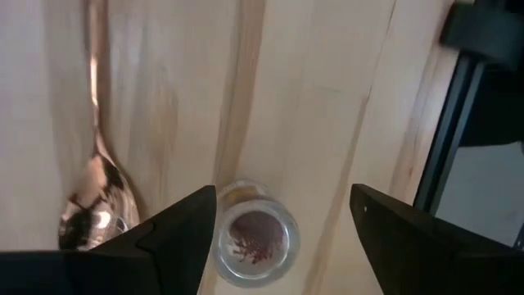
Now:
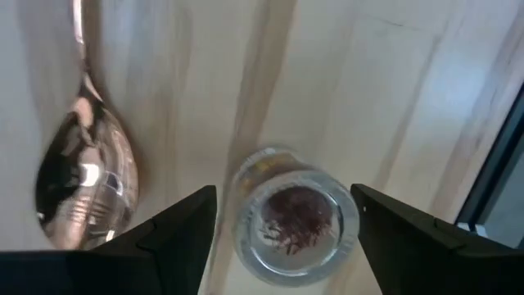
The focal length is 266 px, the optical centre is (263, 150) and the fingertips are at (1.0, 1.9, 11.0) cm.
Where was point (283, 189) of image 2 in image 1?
[246, 213]
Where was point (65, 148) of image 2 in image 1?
[80, 199]
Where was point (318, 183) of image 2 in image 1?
[273, 210]
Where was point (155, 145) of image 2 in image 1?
[151, 193]
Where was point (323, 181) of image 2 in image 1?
[277, 209]
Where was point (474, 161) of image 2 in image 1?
[409, 188]
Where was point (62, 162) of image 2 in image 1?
[79, 211]
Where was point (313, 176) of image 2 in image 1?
[270, 205]
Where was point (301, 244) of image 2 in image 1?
[260, 257]
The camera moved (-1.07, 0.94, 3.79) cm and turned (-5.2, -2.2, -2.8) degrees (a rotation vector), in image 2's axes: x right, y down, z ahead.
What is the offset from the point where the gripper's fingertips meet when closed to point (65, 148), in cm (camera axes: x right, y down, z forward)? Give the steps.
Same point in image 1: (80, 199)
Lens distortion: small
Corrected for the turn = (80, 199) rotated by (5.2, 2.2, 2.8) degrees = (95, 165)
Parallax in x = 95 - 65 = 30 px
Pixels from centre = 95 - 263 = -168 px
Depth = (focal length * move right - pixels from centre * move ahead) / parallax = (266 * (-1.07) - (-168) * 3.79) / 30 = (-284.62 - (-636.72)) / 30 = 352.1 / 30 = 11.7 cm
Right of the camera: about -8.9 cm
Down from the camera: about -0.1 cm
From the fingertips = (right, down, depth) - fingertips = (-8.9, -0.1, 11.7) - (1.0, 1.9, 11.0) = (-9.9, -2.0, 0.7) cm
Between the fingers? no
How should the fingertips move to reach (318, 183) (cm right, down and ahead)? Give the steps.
Same point in image 1: (273, 210)
Lens distortion: small
Corrected for the turn = (273, 210) rotated by (5.2, 2.2, 2.8) degrees = (281, 186)
Parallax in x = 281 - 318 = -37 px
Pixels from centre = 281 - 263 = 18 px
Depth = (focal length * move right - pixels from centre * move ahead) / parallax = (266 * (-1.07) - 18 * 3.79) / (-37) = (-284.62 - 68.22) / (-37) = -352.84 / (-37) = 9.5 cm
Right of the camera = (x - centre x) * depth / focal length = (318 - 263) * 9.5 / 266 = 2.0 cm
Down from the camera = (y - centre y) * depth / focal length = (183 - 150) * 9.5 / 266 = 1.2 cm
From the fingertips = (right, down, depth) - fingertips = (2.0, 1.2, 9.5) - (1.0, 1.9, 11.0) = (1.0, -0.7, -1.5) cm
Between the fingers? maybe
